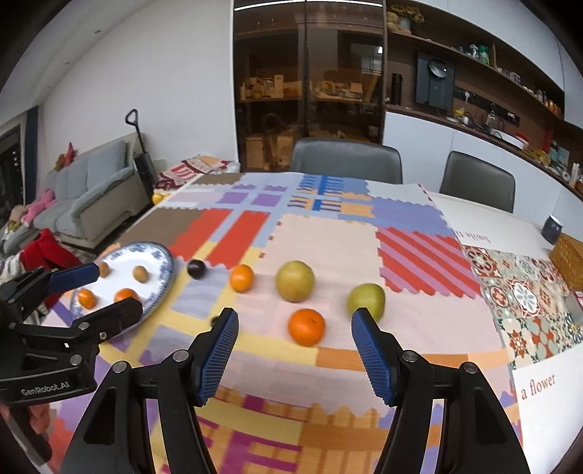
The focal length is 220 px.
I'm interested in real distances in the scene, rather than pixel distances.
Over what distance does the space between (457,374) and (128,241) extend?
53.9cm

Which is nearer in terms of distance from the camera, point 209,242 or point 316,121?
point 209,242

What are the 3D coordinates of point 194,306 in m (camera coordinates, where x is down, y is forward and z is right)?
(0.073, 0.270, -0.133)

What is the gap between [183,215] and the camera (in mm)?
469

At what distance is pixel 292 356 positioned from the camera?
0.22 metres

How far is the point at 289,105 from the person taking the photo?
3.780 ft

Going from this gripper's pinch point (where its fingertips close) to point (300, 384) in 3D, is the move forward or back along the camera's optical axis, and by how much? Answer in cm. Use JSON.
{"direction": "forward", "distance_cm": 6.7}

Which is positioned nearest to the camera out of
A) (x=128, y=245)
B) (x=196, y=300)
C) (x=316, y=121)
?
(x=196, y=300)

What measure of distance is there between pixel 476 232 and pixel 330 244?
0.40 m

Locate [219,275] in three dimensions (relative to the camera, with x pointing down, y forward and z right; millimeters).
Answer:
(36, 318, -112)

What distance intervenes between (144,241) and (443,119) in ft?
4.32

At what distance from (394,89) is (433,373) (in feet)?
4.76

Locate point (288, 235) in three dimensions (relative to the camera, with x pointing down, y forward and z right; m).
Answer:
(-0.028, 0.399, -0.012)

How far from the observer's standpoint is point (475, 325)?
0.23 meters

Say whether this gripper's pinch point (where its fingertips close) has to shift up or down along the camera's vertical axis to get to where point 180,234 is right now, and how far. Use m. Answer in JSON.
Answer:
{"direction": "up", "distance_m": 0.071}

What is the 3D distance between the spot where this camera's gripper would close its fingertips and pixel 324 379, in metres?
0.12

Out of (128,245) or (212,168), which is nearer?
(128,245)

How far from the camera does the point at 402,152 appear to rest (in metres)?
0.98

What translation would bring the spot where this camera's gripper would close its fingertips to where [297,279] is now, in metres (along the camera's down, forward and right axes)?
(-0.005, 0.130, 0.002)

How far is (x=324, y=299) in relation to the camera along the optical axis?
0.28 metres

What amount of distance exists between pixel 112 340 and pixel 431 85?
69.85 inches

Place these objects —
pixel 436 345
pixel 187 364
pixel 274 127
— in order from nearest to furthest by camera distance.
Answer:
pixel 187 364
pixel 436 345
pixel 274 127

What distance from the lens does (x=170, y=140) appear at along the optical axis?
61.69 inches

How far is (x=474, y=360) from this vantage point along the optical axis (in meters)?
0.19

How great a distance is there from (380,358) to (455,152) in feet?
3.11

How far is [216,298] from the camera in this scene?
0.932ft

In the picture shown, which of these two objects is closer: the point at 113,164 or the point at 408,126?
the point at 408,126
